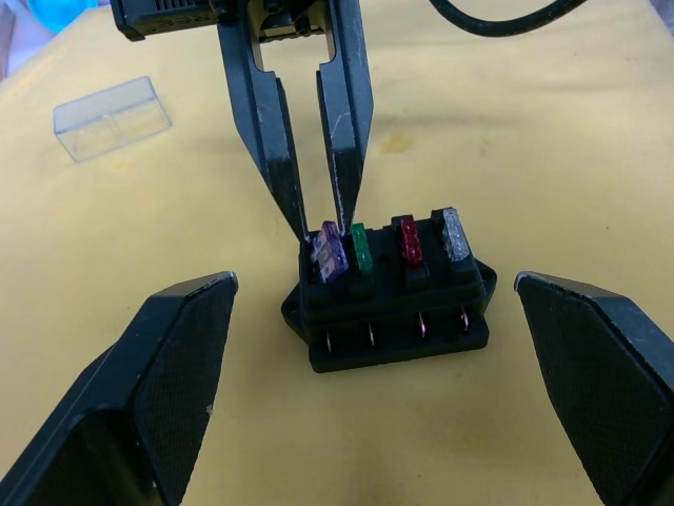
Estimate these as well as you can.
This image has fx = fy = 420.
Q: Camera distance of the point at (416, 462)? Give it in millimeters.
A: 125 millimeters
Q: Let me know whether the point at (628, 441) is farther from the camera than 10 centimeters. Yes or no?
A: No
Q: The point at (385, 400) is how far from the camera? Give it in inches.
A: 6 inches
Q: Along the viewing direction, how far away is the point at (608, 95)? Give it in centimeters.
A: 22 centimeters
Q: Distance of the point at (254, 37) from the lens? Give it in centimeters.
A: 13 centimeters
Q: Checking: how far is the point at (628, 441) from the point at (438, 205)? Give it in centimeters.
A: 14 centimeters
